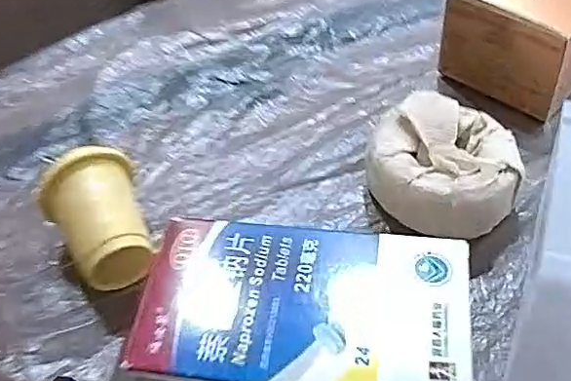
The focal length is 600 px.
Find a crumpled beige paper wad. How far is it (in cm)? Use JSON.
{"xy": [447, 169], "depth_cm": 19.5}
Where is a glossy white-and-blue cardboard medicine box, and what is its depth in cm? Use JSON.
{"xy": [309, 342], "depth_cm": 12.6}
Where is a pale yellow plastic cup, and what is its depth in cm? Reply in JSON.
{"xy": [95, 217], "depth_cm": 17.8}
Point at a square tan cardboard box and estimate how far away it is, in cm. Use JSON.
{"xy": [519, 36], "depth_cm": 23.3}
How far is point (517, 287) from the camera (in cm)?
19.1
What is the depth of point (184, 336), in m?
0.127
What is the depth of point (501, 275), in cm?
19.4
